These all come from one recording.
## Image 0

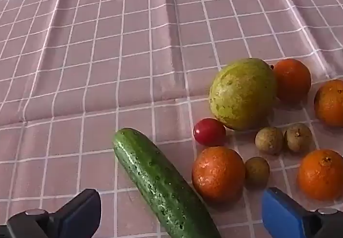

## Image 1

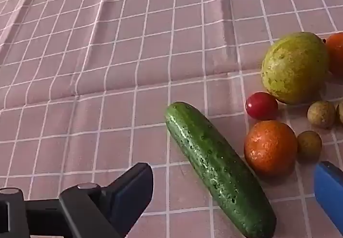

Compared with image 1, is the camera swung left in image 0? no
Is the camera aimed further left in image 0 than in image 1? no
